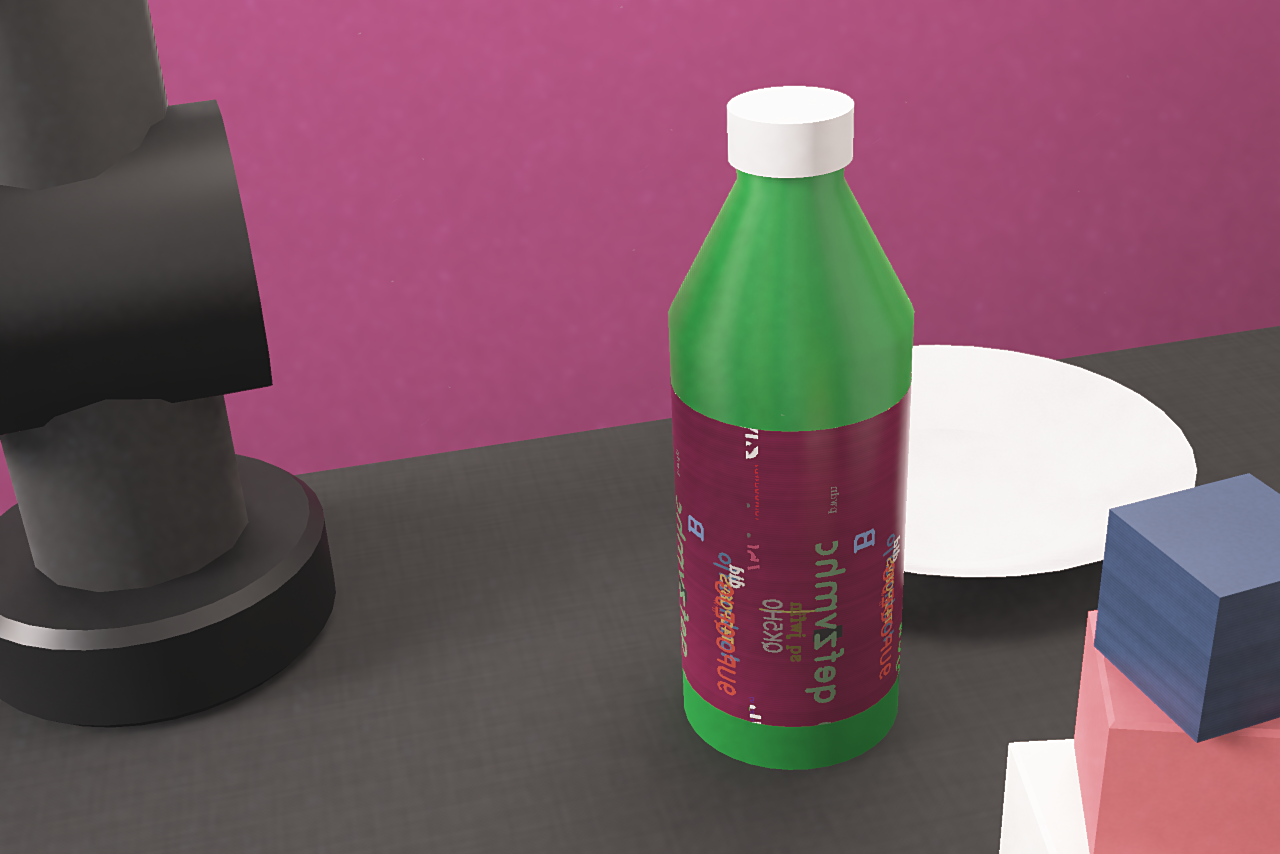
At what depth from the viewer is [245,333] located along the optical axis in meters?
0.425

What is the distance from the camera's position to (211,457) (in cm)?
45.9

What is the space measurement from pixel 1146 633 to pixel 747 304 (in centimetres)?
14.5

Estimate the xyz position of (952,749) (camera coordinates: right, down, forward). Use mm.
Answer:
(87, 90, 431)

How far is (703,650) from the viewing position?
0.423 m

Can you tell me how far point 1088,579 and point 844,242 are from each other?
18.6cm

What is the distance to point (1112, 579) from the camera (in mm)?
260

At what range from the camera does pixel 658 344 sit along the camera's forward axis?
0.832m

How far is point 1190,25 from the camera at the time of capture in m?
0.818

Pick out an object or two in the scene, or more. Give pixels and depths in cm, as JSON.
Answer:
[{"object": "block", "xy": [1197, 603], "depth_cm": 23.9}]

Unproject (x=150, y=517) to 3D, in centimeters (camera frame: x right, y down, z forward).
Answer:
(-14.2, 2.6, 44.9)

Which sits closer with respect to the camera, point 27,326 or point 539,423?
point 27,326

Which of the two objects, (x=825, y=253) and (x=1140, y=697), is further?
(x=825, y=253)

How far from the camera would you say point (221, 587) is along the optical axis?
0.456 m

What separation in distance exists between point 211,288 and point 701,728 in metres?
0.181

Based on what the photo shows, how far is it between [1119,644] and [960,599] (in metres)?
0.233

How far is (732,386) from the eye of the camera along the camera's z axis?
37.5cm

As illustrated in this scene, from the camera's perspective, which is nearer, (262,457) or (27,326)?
(27,326)
